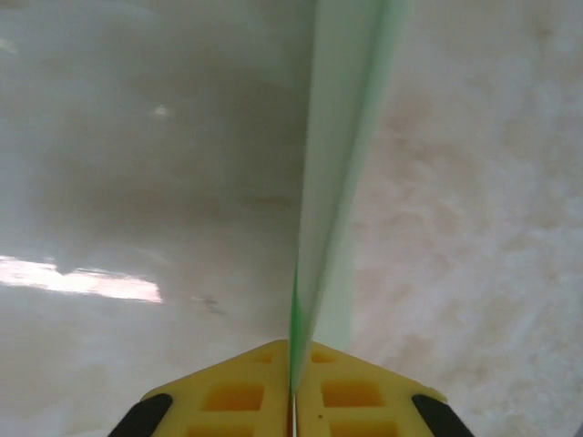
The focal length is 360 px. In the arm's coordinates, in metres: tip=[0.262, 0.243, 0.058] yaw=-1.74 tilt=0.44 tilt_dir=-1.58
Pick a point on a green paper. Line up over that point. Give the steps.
Green paper: at (355, 35)
Spot straight below the gripper: (235, 270)
Error right in the image ≈ 0.051 m
Error up in the image ≈ 0.083 m
Image right, in the arm's axes = (cos(yaw), sin(yaw)) = (cos(-1.74), sin(-1.74)) = (-0.168, -0.986)
Image up, in the arm's axes = (-sin(yaw), cos(yaw)) = (0.986, -0.168)
Move = error right × image right + error up × image up = 0.051 × (-0.168, -0.986) + 0.083 × (0.986, -0.168) = (0.073, -0.064) m
New position = tip + move = (0.262, 0.243) + (0.073, -0.064) = (0.335, 0.179) m
Length of the move = √(0.073² + (-0.064)²) = 0.097 m
Lined up before the move (within 0.02 m)? 0.097 ≥ 0.02, so no
